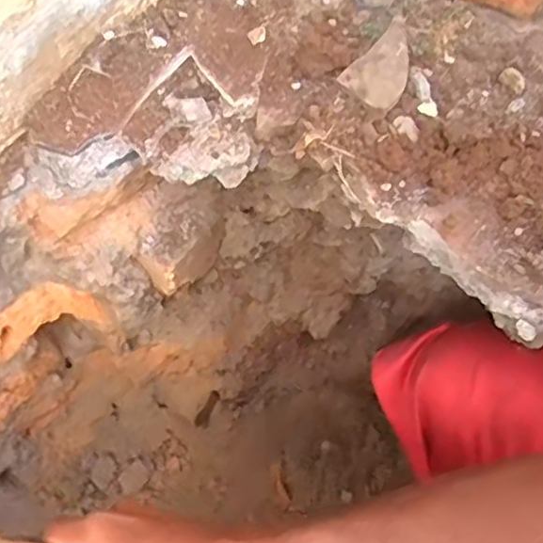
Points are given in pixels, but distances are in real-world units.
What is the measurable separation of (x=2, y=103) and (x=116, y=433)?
0.390 meters

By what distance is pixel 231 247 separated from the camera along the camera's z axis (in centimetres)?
52.8

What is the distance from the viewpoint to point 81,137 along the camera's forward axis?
426 millimetres

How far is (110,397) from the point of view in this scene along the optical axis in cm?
68.5

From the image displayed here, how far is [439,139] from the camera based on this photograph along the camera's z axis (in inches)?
16.22

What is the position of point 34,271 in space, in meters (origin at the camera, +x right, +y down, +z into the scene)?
(-0.171, 0.001, 0.502)

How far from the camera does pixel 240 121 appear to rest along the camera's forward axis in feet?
1.445

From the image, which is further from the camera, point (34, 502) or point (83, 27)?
point (34, 502)

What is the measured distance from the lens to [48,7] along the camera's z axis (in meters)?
0.397

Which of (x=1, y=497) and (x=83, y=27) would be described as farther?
(x=1, y=497)

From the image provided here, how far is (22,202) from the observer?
0.449 meters

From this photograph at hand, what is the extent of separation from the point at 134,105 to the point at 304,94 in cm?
10.9

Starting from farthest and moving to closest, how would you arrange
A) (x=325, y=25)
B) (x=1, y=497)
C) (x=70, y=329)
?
1. (x=1, y=497)
2. (x=70, y=329)
3. (x=325, y=25)

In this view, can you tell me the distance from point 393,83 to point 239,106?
9.9 centimetres

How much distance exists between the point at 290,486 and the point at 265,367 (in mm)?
146

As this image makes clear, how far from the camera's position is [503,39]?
0.464 m

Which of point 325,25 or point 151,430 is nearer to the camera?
point 325,25

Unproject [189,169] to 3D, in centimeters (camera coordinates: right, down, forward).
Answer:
(-5.1, -6.4, 43.3)

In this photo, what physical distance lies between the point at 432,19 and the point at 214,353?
355 mm

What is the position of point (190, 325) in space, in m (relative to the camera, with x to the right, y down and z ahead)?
(-0.074, 0.050, 0.624)

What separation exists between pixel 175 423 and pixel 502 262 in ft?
1.411

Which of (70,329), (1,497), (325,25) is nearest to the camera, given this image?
(325,25)

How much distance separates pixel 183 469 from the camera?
2.315ft
